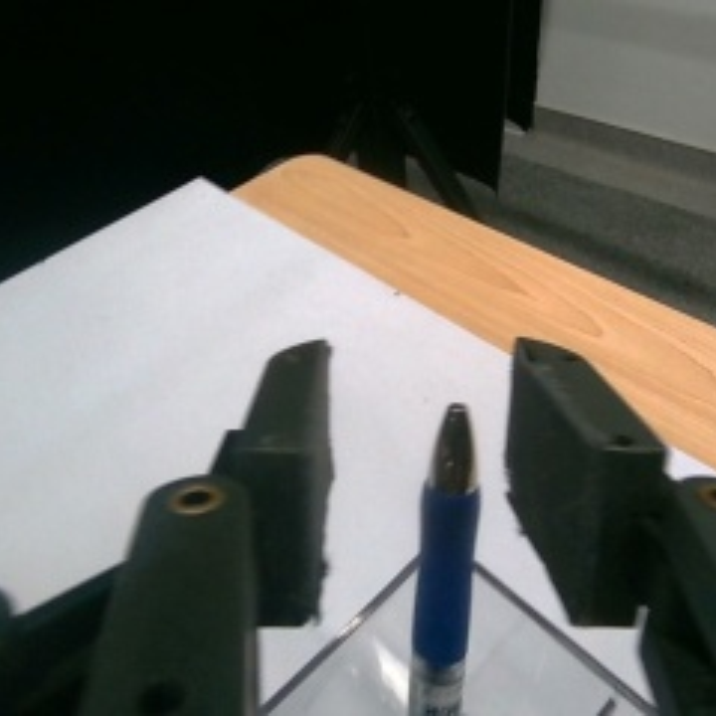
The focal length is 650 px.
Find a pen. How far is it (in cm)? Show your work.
Position in the image: (448, 493)
Endpoints: (417, 558), (471, 561)
Span in the image = sqrt((471 - 417)**2 + (561 - 558)**2) = 54 px
Actual span ~ 1.0 cm
Distance = focal length * actual span / span in the image = 650 * 1.0 / 54 = 12.0 cm
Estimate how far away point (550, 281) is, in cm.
37.6
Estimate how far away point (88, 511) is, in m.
0.276
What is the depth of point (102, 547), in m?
0.263
